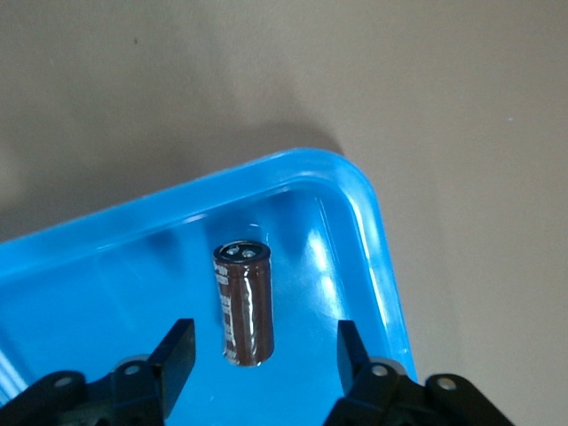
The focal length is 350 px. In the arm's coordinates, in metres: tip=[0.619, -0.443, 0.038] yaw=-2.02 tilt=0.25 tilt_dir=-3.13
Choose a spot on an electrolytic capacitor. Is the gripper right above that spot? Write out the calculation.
Electrolytic capacitor: pixel (242, 298)
Spot straight below the gripper: (263, 327)
Offset right in the image ≈ -0.009 m
Offset up in the image ≈ 0.019 m
Image right, in the arm's axes = (cos(yaw), sin(yaw)) = (cos(-2.02), sin(-2.02)) = (-0.434, -0.901)
Image up, in the arm's axes = (-sin(yaw), cos(yaw)) = (0.901, -0.434)
Move = offset right × image right + offset up × image up = -0.009 × (-0.434, -0.901) + 0.019 × (0.901, -0.434) = (0.021, 0.000) m
Goal = tip + move = (0.619, -0.443) + (0.021, 0.000) = (0.640, -0.443) m
Length of the move = √(0.021² + 0.000²) = 0.021 m
Lined up (within 0.02 m)? 0.021 ≥ 0.02, so no
